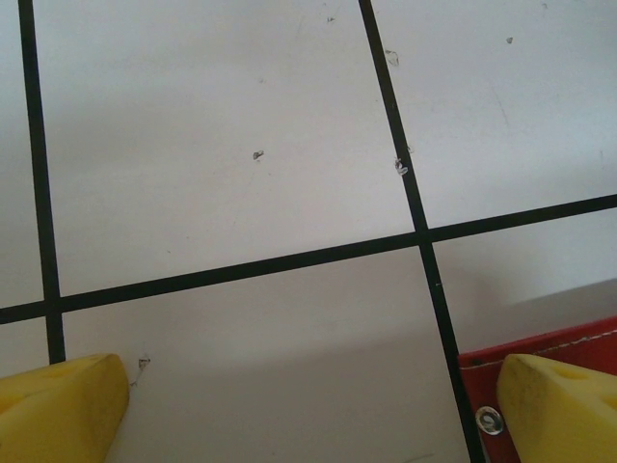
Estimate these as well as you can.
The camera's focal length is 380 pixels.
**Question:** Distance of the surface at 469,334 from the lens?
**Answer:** 10.4 centimeters

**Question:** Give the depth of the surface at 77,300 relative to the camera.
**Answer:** 9.7 centimeters

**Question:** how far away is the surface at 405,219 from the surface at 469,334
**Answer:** 3.6 centimeters

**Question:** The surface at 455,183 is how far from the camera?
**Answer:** 11.1 centimeters

